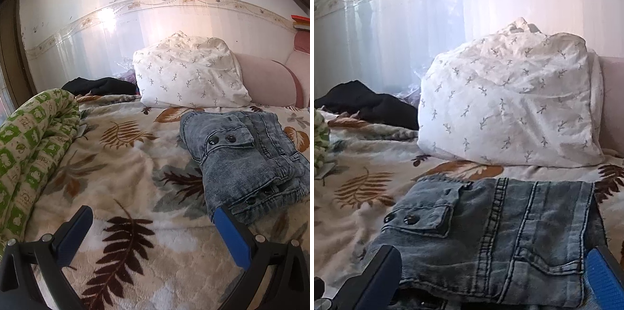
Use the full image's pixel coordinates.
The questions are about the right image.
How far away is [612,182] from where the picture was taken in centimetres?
41.5

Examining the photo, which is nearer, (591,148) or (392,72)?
(591,148)

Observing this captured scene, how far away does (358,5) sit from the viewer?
956 mm

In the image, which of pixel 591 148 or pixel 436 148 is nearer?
pixel 591 148

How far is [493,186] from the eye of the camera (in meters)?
0.30

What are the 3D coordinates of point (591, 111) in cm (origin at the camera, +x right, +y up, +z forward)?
(24.6, 9.1, 51.9)

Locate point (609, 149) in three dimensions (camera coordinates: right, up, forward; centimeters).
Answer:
(30.3, 1.6, 54.5)

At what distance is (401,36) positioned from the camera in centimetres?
94.9

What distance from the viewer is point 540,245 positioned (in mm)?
237

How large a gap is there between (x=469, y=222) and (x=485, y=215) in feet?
0.07

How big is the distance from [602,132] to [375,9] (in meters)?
0.93

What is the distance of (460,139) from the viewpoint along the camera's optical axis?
0.54 metres

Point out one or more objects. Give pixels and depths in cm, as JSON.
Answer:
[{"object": "white pillow", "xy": [511, 98], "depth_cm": 51.1}]

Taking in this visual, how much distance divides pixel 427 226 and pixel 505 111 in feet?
1.08

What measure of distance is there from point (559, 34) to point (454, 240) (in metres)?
0.52

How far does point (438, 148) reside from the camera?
56.9 centimetres

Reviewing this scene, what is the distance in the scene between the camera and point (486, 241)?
9.68 inches

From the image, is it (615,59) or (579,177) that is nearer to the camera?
(579,177)
